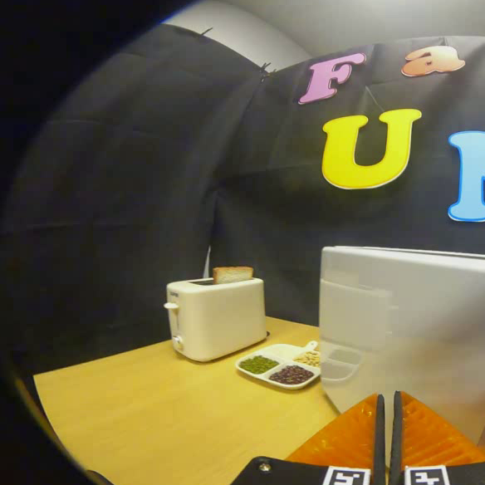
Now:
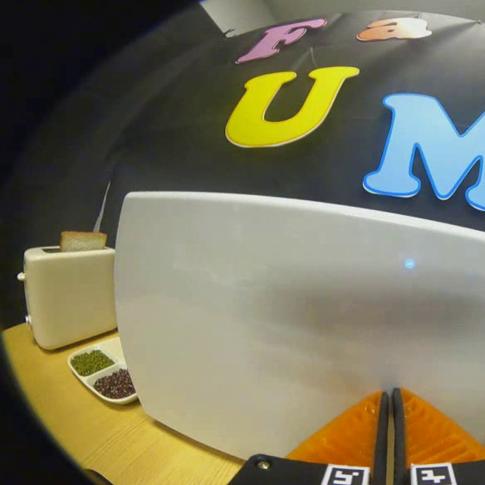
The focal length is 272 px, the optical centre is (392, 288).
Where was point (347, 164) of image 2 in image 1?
[432, 197]
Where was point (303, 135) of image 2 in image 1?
[395, 177]
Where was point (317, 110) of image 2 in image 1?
[400, 153]
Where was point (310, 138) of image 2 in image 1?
[400, 178]
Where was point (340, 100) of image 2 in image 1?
[414, 142]
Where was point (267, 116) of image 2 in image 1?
[358, 160]
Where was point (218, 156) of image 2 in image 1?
[317, 194]
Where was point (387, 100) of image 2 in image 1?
[452, 139]
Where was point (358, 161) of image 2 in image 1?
[441, 195]
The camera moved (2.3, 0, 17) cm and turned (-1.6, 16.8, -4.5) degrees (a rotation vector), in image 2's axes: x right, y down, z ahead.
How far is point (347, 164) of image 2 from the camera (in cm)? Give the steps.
Same point in image 1: (432, 197)
Lens distortion: too large to triangulate
Depth by eye ≈ 46.9 cm
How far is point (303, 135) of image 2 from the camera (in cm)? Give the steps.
Same point in image 1: (395, 177)
Lens distortion: too large to triangulate
Depth by eye ≈ 45.8 cm
